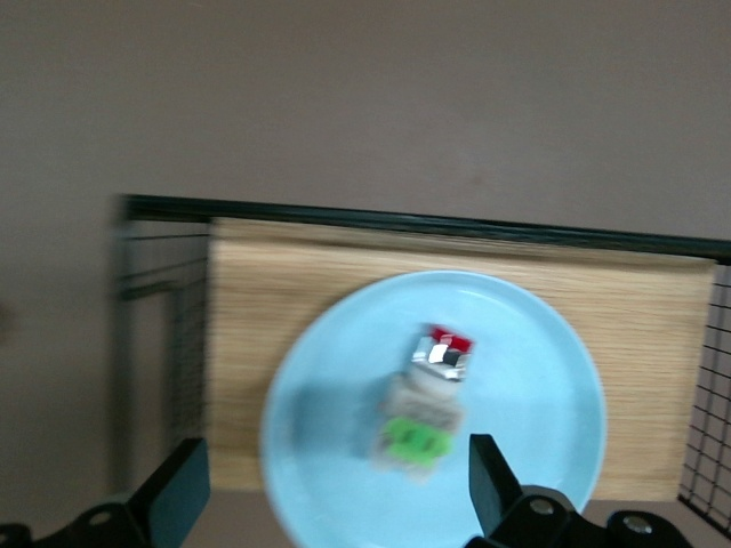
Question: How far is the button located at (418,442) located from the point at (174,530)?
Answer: About 6.2 inches.

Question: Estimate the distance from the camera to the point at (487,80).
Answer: About 15.5 inches.

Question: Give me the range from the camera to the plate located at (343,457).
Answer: About 10.4 inches.

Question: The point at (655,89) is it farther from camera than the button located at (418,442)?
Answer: Yes.

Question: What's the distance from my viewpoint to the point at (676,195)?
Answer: About 16.5 inches.

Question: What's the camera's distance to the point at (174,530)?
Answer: About 4.8 inches.

